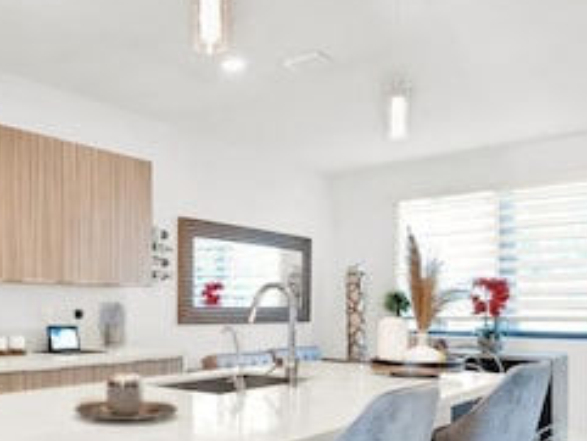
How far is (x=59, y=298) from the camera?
13.6 ft

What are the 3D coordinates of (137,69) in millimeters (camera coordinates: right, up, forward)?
(-967, 900, 4034)

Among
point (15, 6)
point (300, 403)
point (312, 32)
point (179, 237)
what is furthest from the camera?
point (179, 237)

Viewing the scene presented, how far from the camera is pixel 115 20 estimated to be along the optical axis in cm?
335

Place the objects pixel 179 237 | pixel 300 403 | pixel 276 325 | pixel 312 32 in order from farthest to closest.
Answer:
1. pixel 276 325
2. pixel 179 237
3. pixel 312 32
4. pixel 300 403

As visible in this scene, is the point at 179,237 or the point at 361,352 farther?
the point at 361,352

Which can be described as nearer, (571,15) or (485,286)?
(571,15)

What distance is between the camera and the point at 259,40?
3.76 metres

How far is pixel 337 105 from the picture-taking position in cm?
505

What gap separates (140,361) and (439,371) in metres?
2.06

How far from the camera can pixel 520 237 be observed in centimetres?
640

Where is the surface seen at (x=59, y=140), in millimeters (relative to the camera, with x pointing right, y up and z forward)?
(-1460, 500, 3982)

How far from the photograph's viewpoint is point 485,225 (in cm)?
655

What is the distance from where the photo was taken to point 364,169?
23.8ft

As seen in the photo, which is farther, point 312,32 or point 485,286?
point 485,286

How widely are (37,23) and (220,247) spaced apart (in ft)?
9.24

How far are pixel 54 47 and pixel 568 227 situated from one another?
4501 mm

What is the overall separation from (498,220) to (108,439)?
5.64 m

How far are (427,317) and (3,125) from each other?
2579 mm

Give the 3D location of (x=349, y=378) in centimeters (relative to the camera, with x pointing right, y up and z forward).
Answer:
(19, -62, 259)

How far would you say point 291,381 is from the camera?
2378 millimetres

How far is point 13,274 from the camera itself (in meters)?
3.52

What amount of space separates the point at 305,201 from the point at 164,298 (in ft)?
7.67
